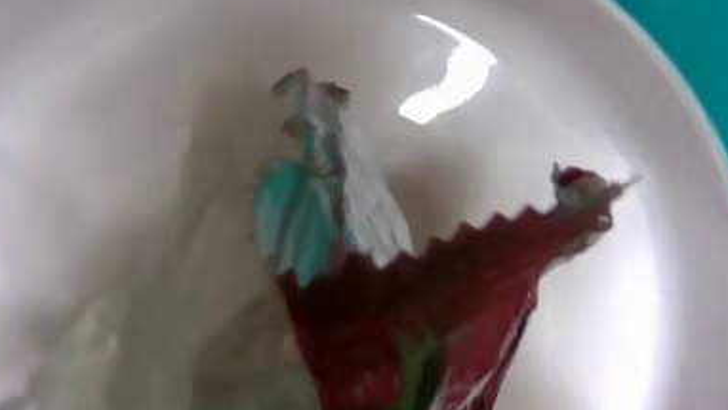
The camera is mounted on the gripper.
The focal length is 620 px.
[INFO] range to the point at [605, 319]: 5.5 in
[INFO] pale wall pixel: not in view
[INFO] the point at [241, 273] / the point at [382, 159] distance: 1.5 in
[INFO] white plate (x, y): [16, 164]
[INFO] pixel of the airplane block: not in view
